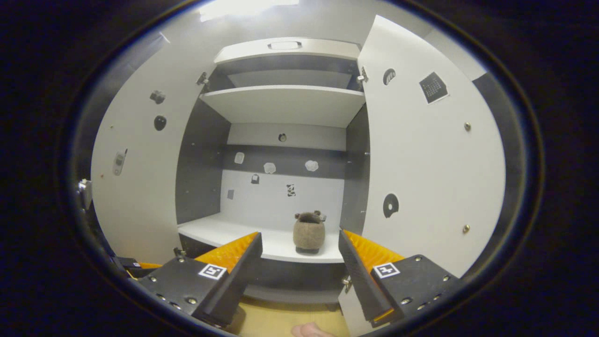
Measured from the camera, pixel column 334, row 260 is 27.4 centimetres away.
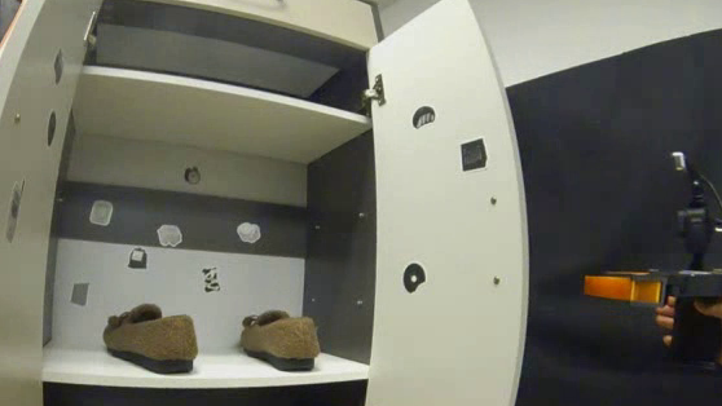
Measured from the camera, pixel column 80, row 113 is 54.3 centimetres away.
